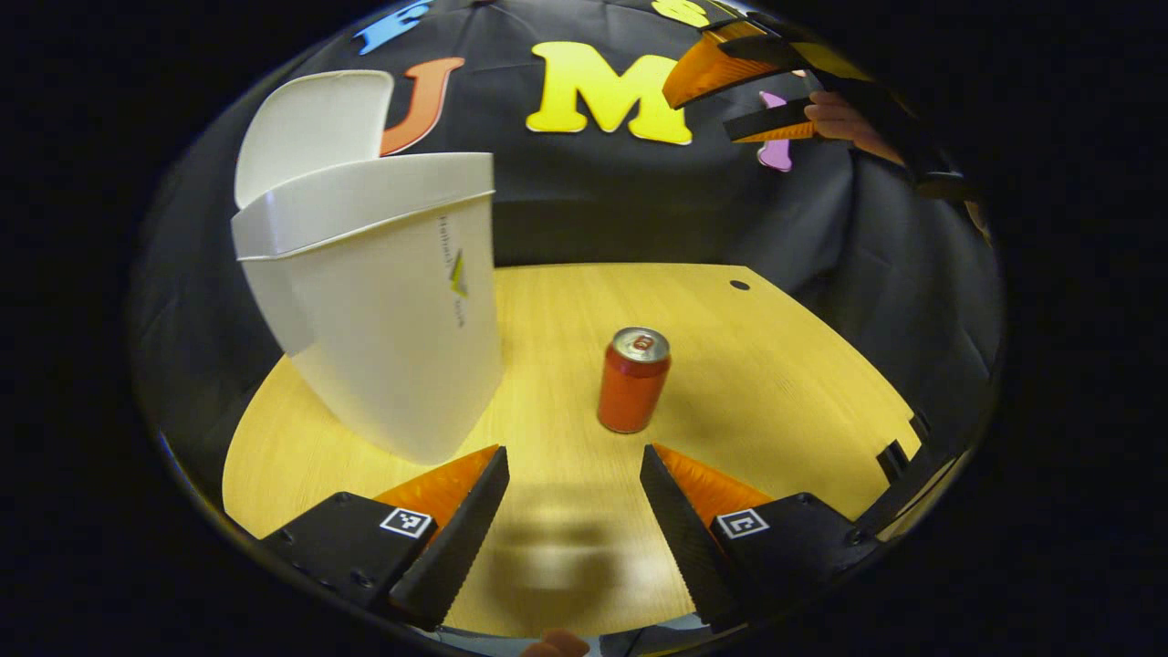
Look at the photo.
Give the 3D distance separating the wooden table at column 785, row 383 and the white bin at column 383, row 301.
Around 484 millimeters, point to point.
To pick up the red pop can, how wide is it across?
55 millimeters wide.
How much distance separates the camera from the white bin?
141 millimeters or so.
